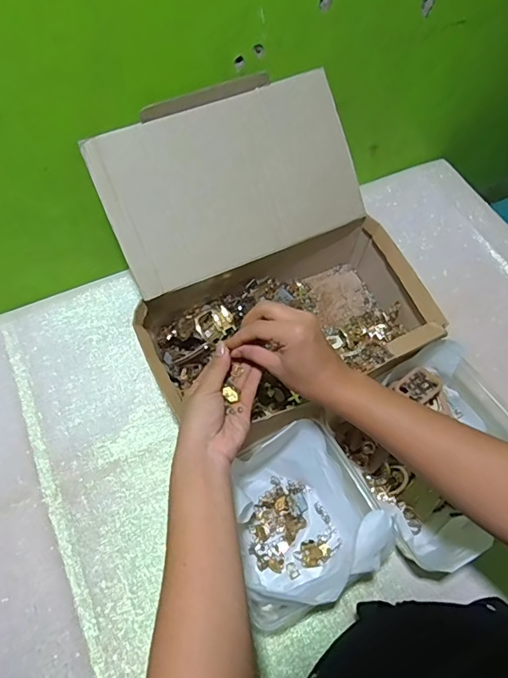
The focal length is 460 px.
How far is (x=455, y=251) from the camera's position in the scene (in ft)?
2.33

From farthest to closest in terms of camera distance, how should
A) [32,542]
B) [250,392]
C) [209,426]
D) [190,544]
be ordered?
[32,542], [250,392], [209,426], [190,544]

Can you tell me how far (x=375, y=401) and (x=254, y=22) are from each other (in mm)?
424

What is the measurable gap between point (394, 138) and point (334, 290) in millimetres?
281

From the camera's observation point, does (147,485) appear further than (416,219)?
No

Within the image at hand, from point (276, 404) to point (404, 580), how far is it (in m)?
0.24

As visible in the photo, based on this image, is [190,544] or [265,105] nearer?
[190,544]

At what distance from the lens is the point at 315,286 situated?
69.1cm

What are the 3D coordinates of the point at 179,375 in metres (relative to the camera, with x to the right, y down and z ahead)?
(-0.097, 0.047, 0.598)

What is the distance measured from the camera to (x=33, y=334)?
0.65m

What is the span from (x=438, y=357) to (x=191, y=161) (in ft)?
1.27

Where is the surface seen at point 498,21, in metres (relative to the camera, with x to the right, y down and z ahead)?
(0.357, -0.464, 0.673)

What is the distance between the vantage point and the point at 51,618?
48.3 centimetres

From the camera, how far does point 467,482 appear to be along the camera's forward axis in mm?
357

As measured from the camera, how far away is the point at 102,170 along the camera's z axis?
525mm

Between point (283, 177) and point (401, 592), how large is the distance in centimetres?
50.4

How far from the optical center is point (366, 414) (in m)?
0.40

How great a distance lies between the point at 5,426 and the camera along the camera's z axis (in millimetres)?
585

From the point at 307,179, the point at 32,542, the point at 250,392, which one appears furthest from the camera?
the point at 307,179

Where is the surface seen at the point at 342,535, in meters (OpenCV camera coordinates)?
(0.099, 0.219, 0.513)

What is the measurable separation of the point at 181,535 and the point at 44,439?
0.30 m

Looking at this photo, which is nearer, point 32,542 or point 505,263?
point 32,542

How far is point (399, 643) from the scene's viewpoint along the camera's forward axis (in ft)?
1.36
